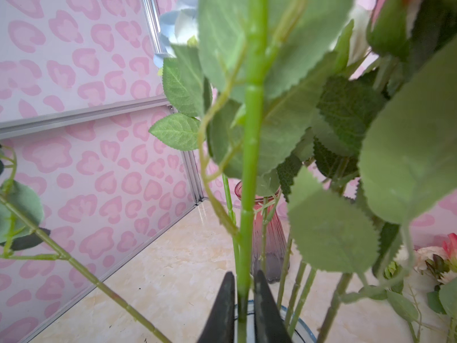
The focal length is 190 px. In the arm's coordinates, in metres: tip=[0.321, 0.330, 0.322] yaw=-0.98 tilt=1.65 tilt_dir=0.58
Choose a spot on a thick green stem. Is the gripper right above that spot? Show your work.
Thick green stem: pixel (20, 215)
Going straight down, the gripper lands at: (240, 282)
Gap right in the image ≈ -0.138 m
Gap up in the image ≈ 0.037 m
Image right, in the arm's axes = (cos(yaw), sin(yaw)) = (cos(-0.98), sin(-0.98)) = (0.557, -0.830)
Image up, in the arm's axes = (-sin(yaw), cos(yaw)) = (0.830, 0.557)
Move = gap right * image right + gap up * image up = -0.138 * (0.557, -0.830) + 0.037 * (0.830, 0.557) = (-0.046, 0.135) m
Goal = tip + move = (0.321, 0.330) + (-0.046, 0.135) = (0.275, 0.465) m
Distance to move = sqrt((-0.046)^2 + 0.135^2) = 0.143 m
Lined up (within 0.02 m)? 0.143 >= 0.02, so no
